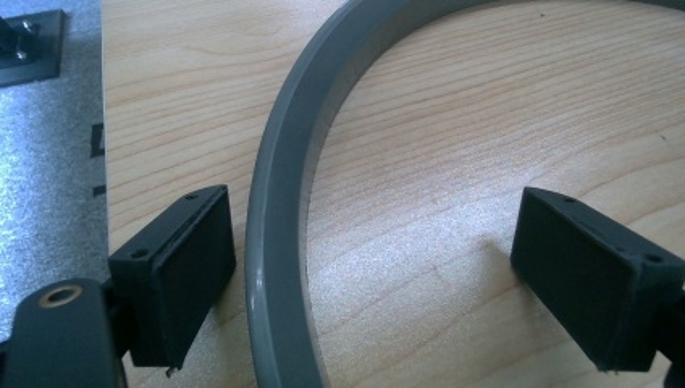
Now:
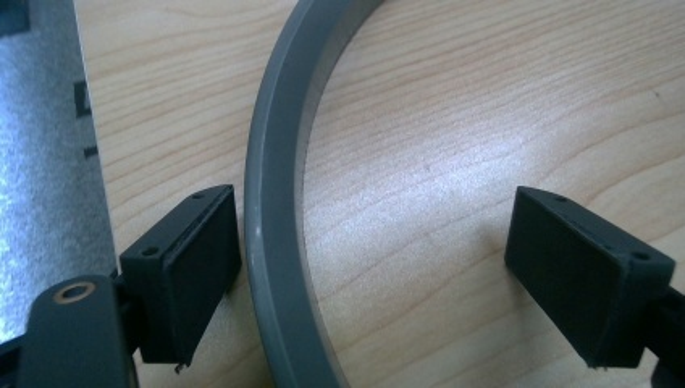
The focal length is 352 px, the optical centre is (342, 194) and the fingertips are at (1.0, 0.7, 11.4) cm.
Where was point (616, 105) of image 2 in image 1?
[623, 147]
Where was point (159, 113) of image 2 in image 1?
[169, 140]
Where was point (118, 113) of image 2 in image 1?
[130, 139]
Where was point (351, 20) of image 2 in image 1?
[360, 61]
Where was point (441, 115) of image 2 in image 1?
[448, 150]
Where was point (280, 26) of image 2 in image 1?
[293, 65]
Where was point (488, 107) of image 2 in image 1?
[495, 144]
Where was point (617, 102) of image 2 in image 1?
[624, 144]
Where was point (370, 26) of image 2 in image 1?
[379, 67]
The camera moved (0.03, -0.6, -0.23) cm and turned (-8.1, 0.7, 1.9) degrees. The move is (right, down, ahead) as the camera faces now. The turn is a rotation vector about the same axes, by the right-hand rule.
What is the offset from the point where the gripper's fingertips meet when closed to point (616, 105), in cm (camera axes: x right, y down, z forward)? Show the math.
Match in image 1: (623, 147)
Lens distortion: small
Corrected for the turn = (623, 147) rotated by (8.1, -0.7, -1.9) degrees = (622, 86)
Shift in y = 86 - 105 = -19 px
Pixels from centre = 86 - 194 = -108 px
Depth = (focal length · move down - pixels from centre · move ahead) / shift = (352 · (-0.6) - (-108) · (-0.23)) / (-19) = (-211.2 - 24.84) / (-19) = -236.04 / (-19) = 12.4 cm
Right of the camera ≈ 9.8 cm
Down from the camera ≈ -3.1 cm
Offset = (right, down, depth) - fingertips = (9.8, -3.1, 12.4) - (1.0, 0.7, 11.4) = (8.8, -3.8, 1.0) cm
Between the fingers? no
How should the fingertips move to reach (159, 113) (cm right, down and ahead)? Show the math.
Match in image 1: (169, 140)
Lens distortion: small
Corrected for the turn = (169, 140) rotated by (8.1, -0.7, -1.9) degrees = (155, 93)
Shift in y = 93 - 113 = -20 px
Pixels from centre = 93 - 194 = -101 px
Depth = (focal length · move down - pixels from centre · move ahead) / shift = (352 · (-0.6) - (-101) · (-0.23)) / (-20) = (-211.2 - 23.23) / (-20) = -234.43 / (-20) = 11.7 cm
Right of the camera = (x - centre x) · depth / focal length = (159 - 342) · 11.7 / 352 = -6.1 cm
Down from the camera = (y - centre y) · depth / focal length = (113 - 194) · 11.7 / 352 = -2.7 cm
Offset = (right, down, depth) - fingertips = (-6.1, -2.7, 11.7) - (1.0, 0.7, 11.4) = (-7.1, -3.4, 0.3) cm
Between the fingers? no
